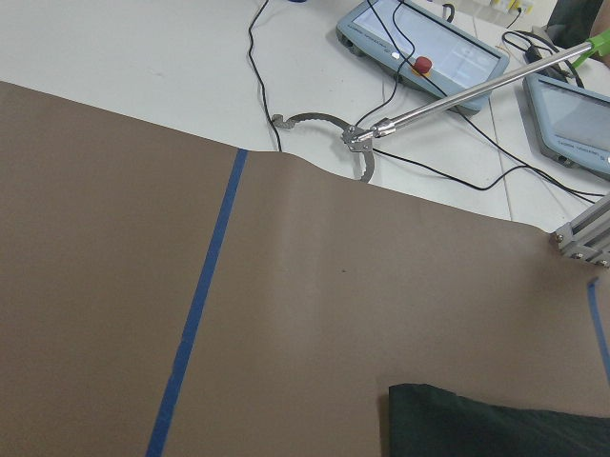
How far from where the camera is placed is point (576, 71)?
928mm

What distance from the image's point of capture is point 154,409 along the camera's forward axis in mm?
309

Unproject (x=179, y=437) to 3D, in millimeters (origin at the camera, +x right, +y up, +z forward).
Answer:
(-86, -142, 304)

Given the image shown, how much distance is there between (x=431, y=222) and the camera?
0.475 meters

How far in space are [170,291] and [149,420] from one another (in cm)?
9.8

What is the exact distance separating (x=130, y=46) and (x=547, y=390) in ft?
2.244

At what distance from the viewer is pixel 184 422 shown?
1.016ft

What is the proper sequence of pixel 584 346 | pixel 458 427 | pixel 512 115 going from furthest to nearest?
1. pixel 512 115
2. pixel 584 346
3. pixel 458 427

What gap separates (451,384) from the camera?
0.379m

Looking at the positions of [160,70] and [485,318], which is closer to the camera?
[485,318]

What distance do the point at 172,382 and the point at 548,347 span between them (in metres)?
0.346

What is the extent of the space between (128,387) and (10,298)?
4.34 inches

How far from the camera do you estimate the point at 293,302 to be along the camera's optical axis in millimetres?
382

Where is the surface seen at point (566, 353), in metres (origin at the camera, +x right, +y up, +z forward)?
(0.253, -0.119, 0.428)

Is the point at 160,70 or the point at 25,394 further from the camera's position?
the point at 160,70

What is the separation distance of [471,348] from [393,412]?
0.342 ft

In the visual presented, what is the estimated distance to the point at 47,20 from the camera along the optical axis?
0.638 metres

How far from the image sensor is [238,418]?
0.320 meters

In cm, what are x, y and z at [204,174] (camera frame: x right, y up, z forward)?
(-9.8, 5.5, 43.1)

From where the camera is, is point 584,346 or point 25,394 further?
point 584,346

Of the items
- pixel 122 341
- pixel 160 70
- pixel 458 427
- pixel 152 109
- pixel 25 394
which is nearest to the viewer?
pixel 25 394

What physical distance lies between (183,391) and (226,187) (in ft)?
0.636

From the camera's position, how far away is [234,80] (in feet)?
2.208
